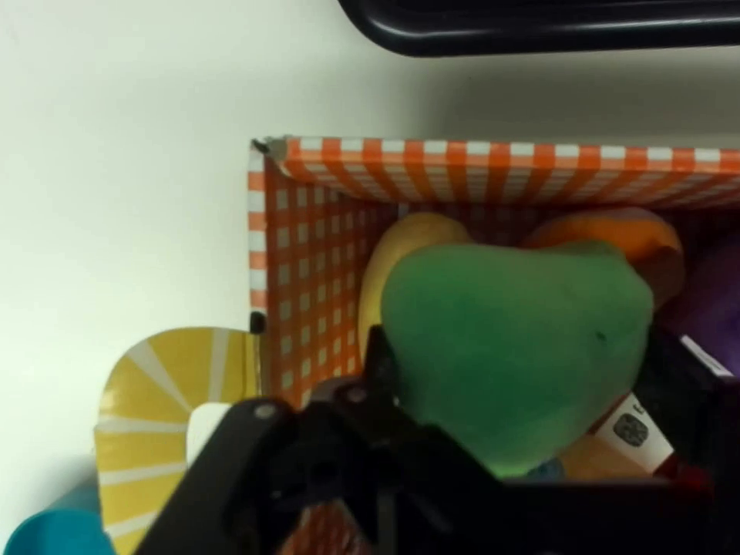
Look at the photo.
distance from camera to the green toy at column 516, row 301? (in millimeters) 140
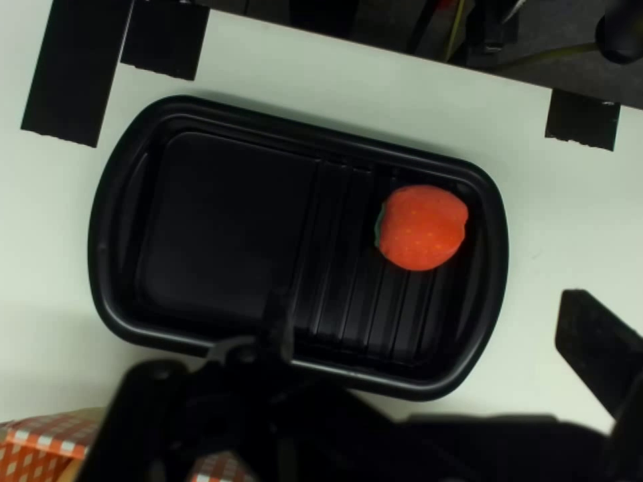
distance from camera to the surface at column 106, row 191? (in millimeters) 303
